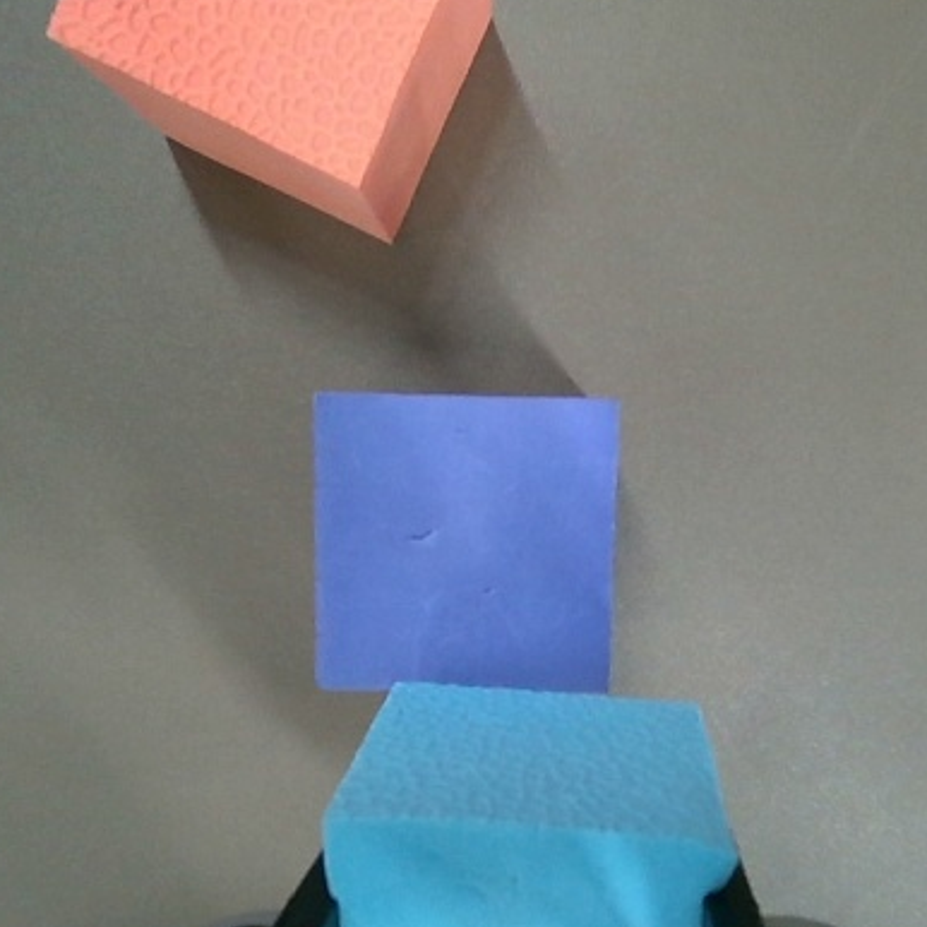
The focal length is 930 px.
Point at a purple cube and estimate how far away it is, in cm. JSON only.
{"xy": [462, 541], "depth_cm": 18.6}
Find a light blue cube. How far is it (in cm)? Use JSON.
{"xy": [515, 887], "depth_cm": 13.0}
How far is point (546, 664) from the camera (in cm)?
19.2
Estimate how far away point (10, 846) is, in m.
0.25
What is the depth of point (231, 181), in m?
0.23
